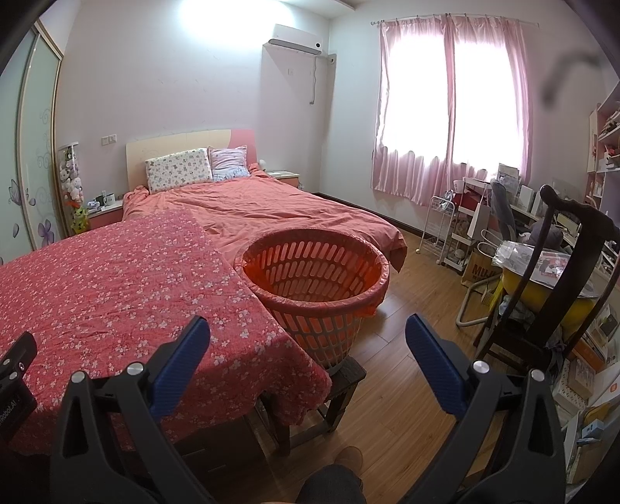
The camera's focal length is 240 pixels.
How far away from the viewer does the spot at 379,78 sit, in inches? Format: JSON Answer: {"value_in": 87.3}
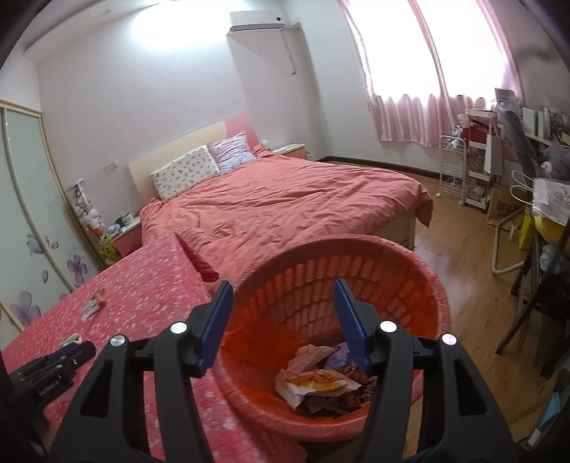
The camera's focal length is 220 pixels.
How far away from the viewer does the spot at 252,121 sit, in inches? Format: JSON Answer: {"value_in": 96.7}
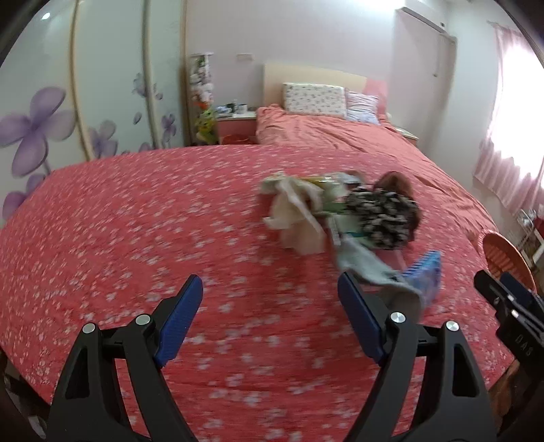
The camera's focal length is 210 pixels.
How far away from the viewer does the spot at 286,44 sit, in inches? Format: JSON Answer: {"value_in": 65.5}
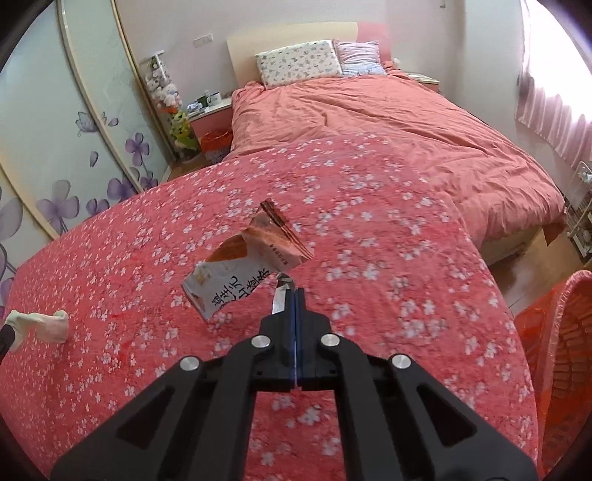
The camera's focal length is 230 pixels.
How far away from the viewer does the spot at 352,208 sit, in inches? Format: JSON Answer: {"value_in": 8.0}
